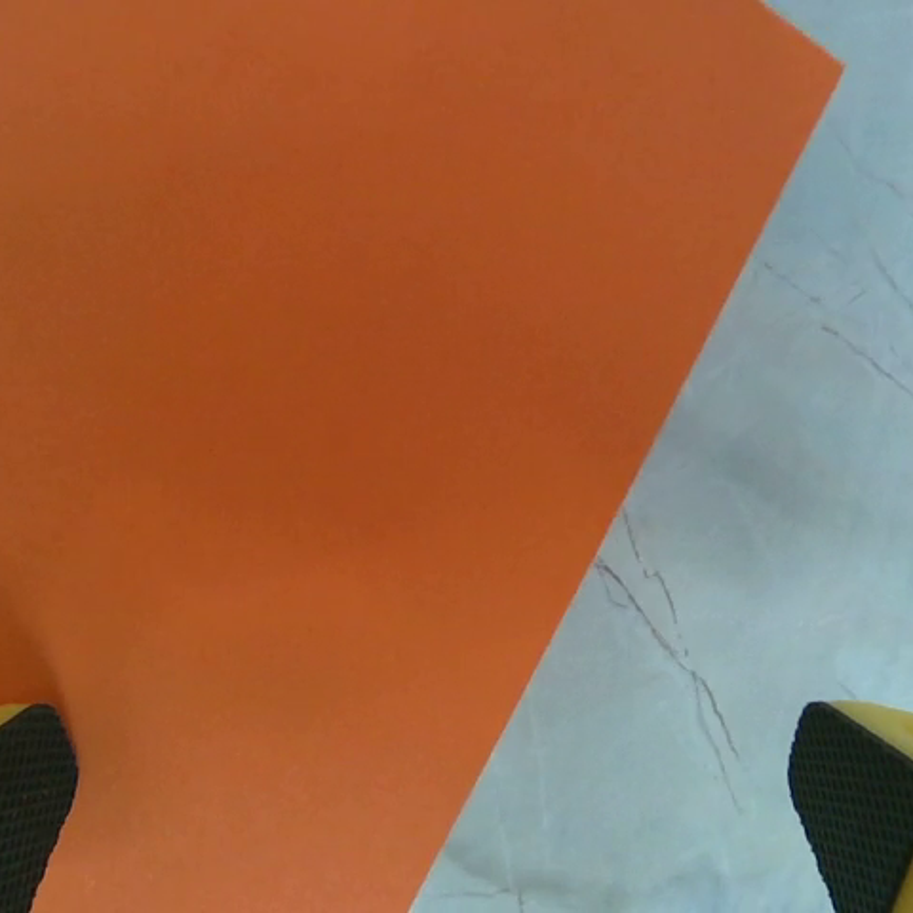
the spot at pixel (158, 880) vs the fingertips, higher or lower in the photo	lower
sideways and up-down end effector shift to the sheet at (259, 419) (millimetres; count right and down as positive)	-20, -36
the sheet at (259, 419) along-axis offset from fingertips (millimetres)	17
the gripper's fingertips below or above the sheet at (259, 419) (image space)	below
